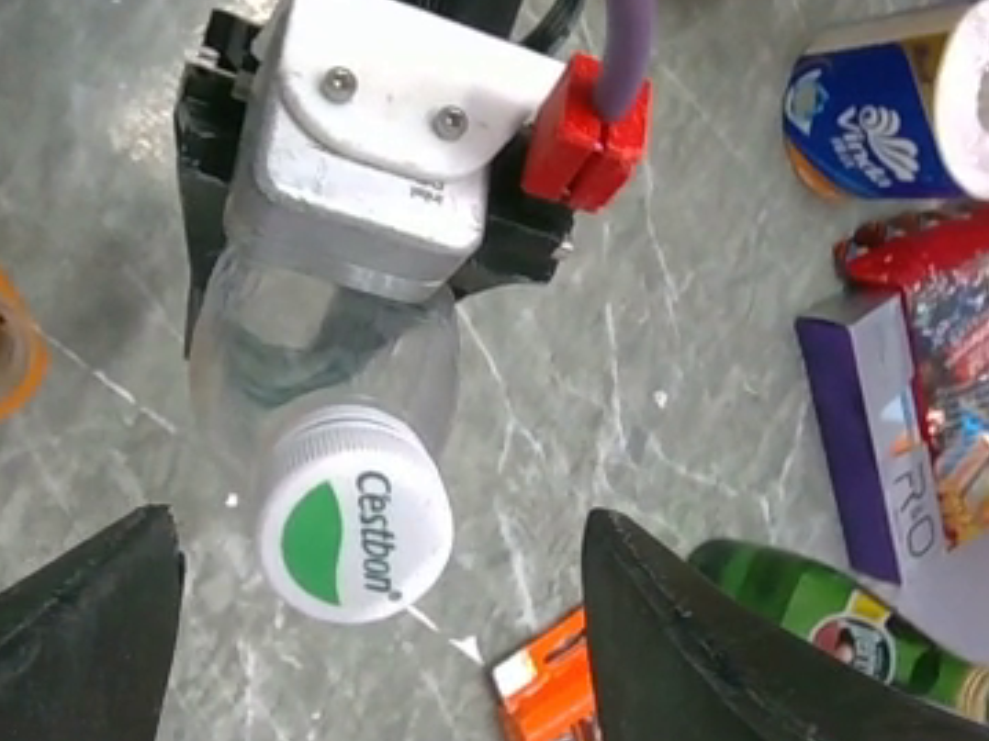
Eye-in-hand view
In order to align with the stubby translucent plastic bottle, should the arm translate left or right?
Left.

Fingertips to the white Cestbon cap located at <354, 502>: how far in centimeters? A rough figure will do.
~2 cm.

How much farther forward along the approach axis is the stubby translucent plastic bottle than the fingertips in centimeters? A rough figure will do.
~5 cm.

